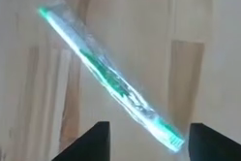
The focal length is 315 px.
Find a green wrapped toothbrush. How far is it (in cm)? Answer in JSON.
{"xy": [110, 81], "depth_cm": 28.4}
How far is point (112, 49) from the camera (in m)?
0.30
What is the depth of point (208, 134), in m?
0.09
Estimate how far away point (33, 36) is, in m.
0.30
